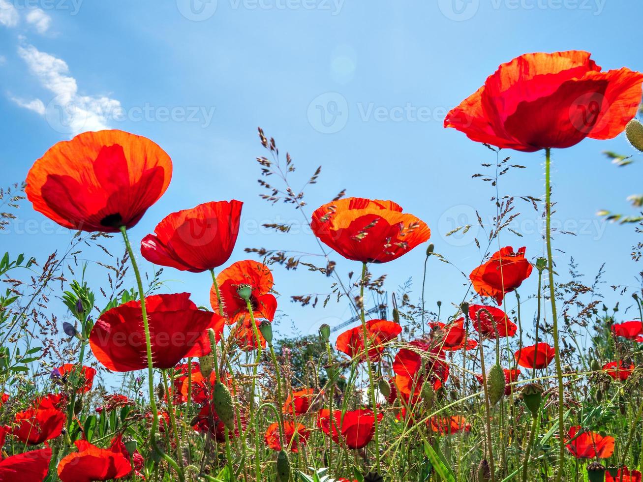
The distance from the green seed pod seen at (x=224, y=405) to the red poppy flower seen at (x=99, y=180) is 12.8 centimetres.
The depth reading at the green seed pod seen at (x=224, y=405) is 34.2 centimetres.
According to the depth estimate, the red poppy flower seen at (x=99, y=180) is 36.4 centimetres from the camera.
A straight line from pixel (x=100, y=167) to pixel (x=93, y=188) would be 1.2 centimetres long.
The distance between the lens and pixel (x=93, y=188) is 36.6 centimetres.
